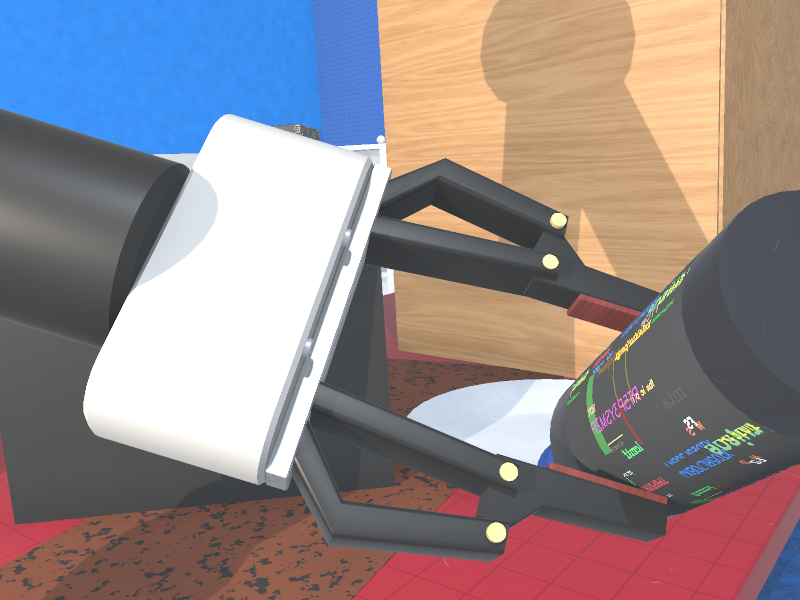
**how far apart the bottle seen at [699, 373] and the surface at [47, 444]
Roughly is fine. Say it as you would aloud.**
Fifty-six centimetres

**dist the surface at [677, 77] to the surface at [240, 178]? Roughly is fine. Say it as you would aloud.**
Sixty-seven centimetres

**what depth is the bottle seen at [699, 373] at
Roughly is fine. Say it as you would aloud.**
Fifteen centimetres

